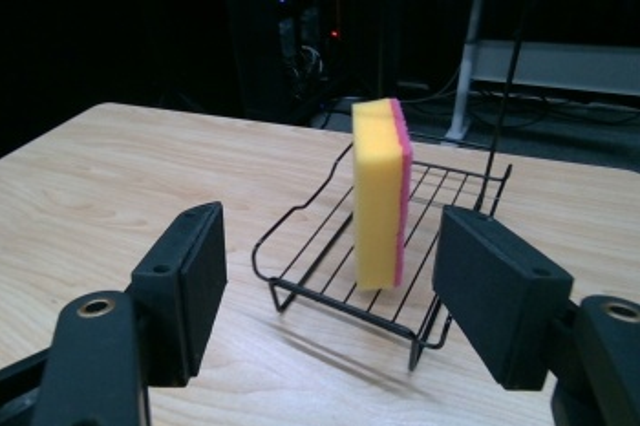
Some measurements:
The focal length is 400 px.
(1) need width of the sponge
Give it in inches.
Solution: approx. 1.2 in
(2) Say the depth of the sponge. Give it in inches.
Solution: approx. 8.3 in
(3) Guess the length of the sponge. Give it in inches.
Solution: approx. 4.9 in
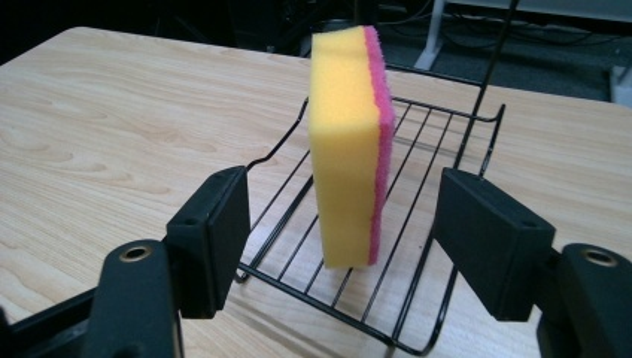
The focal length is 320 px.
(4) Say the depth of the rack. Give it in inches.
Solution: approx. 8.4 in
